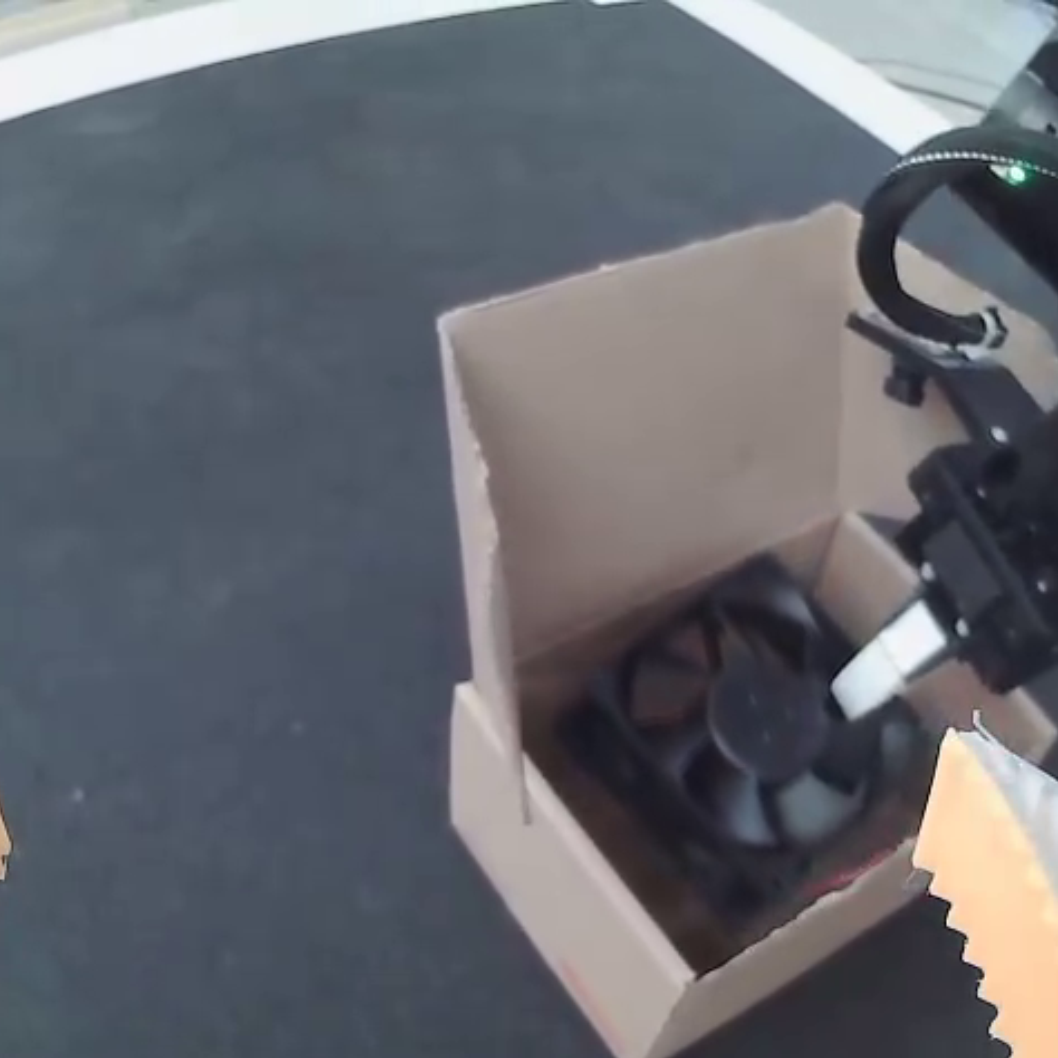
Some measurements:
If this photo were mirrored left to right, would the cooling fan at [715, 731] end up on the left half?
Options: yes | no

yes

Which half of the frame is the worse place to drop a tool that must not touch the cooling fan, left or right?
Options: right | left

right

